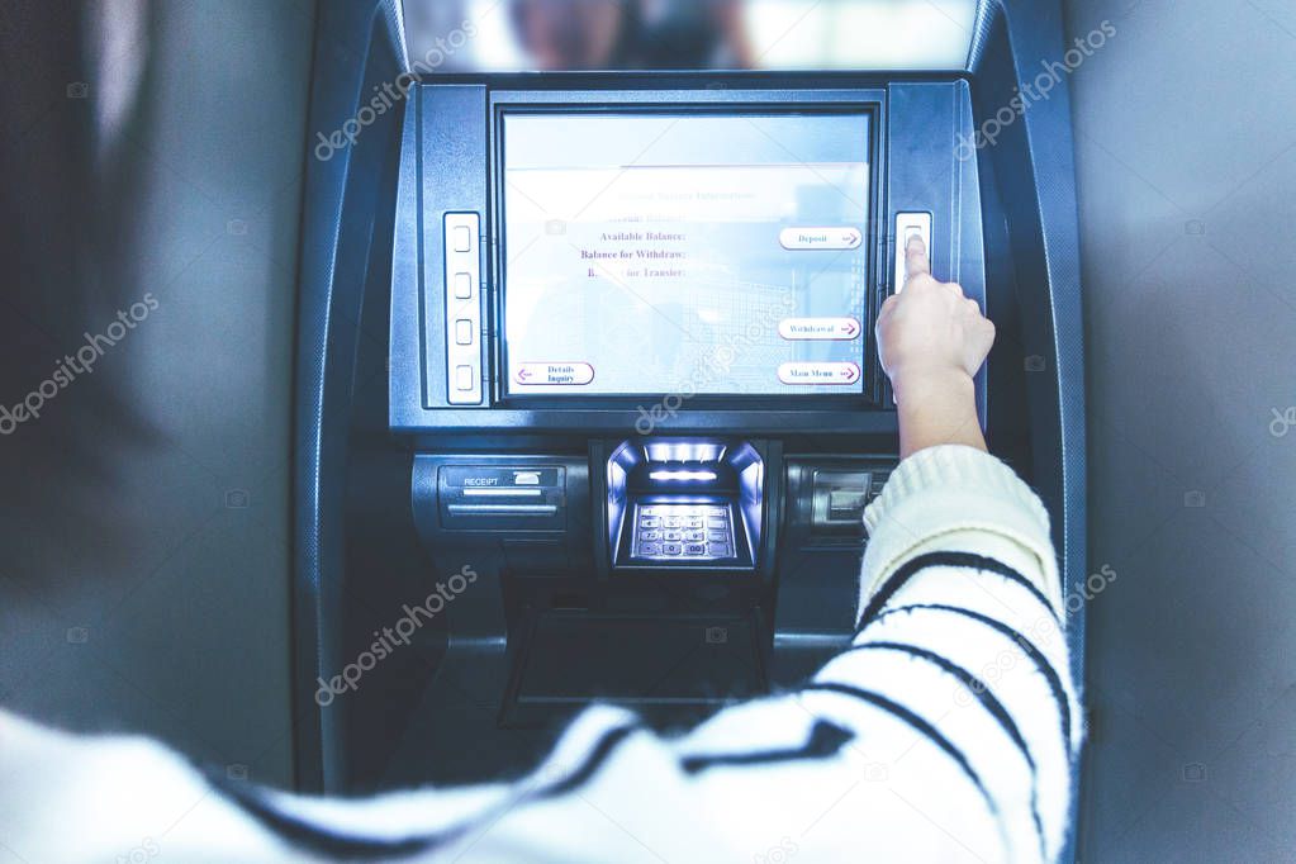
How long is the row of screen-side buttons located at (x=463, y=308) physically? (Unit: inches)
6.5 in

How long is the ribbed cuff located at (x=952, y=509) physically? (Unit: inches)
4.4 in

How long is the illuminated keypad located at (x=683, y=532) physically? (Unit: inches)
3.5 in

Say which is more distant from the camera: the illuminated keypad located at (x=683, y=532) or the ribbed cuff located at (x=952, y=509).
The illuminated keypad

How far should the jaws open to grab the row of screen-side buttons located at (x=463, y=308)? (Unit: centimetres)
2.9 cm

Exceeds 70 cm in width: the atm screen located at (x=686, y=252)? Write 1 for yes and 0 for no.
0

